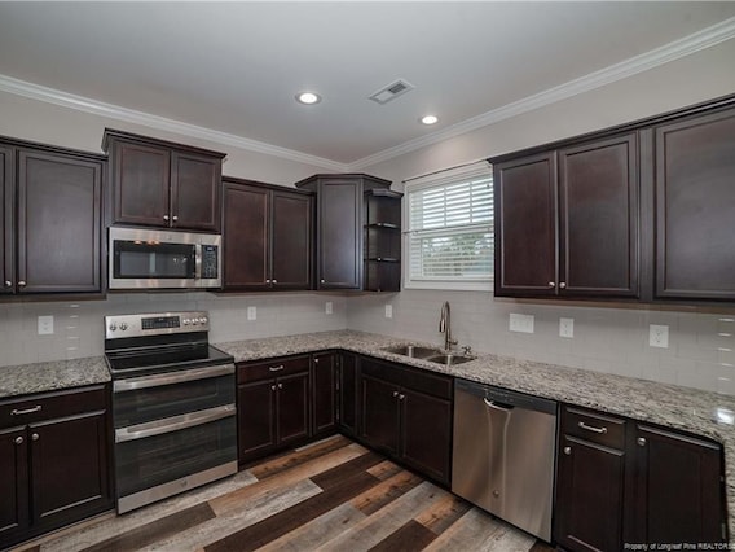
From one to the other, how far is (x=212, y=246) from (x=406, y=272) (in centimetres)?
187

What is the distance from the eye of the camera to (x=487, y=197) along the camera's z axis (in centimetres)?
306

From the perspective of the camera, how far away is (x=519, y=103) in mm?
2808

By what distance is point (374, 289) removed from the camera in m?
3.56

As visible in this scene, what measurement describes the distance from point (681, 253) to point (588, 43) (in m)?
1.27

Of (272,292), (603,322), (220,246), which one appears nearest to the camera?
(603,322)

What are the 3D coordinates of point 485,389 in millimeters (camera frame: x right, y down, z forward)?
(748, 724, 2343)

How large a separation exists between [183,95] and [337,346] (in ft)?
7.83

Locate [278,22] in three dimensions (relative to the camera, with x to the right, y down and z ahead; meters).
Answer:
(-0.47, -1.32, 1.87)

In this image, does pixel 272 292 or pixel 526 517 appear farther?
pixel 272 292

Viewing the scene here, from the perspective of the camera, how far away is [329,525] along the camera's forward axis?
226 cm

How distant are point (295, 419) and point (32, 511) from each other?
1732 millimetres

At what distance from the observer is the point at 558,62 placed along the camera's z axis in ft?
7.58

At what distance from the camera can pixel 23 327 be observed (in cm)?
238

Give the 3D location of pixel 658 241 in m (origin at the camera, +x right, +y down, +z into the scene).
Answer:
(1.52, -0.18, 1.97)

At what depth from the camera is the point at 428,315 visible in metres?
3.48

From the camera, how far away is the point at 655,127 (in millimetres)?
1989

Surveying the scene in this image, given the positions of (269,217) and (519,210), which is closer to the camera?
(519,210)

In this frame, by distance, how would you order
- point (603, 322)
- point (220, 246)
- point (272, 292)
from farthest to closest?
point (272, 292), point (220, 246), point (603, 322)

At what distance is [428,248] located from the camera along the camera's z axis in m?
3.54

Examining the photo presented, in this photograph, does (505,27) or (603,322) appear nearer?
(505,27)

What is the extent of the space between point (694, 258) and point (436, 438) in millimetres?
1847

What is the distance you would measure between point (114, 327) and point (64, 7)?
6.52 feet
